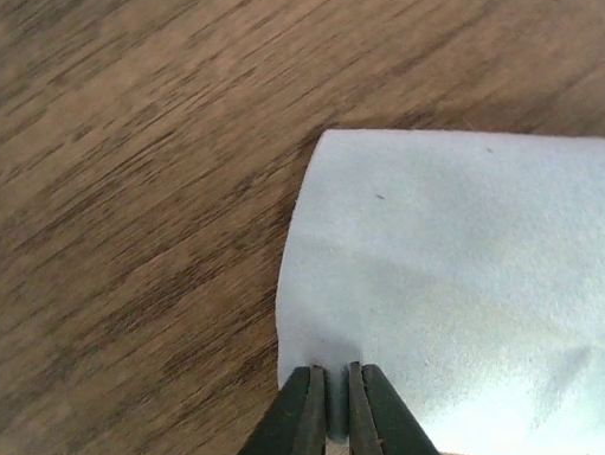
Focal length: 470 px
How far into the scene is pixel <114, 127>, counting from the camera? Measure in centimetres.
Around 9 cm.
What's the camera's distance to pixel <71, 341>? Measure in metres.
0.09 m or so.
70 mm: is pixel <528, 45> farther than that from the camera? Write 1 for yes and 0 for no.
1
